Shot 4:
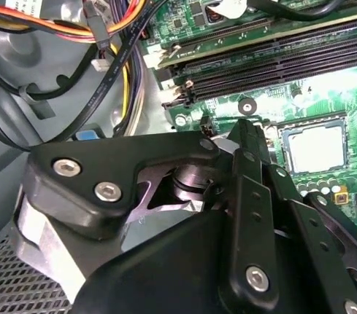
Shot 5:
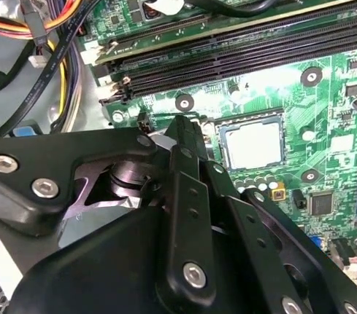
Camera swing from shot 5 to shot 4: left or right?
left
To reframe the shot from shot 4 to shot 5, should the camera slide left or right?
right
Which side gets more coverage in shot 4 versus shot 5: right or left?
left
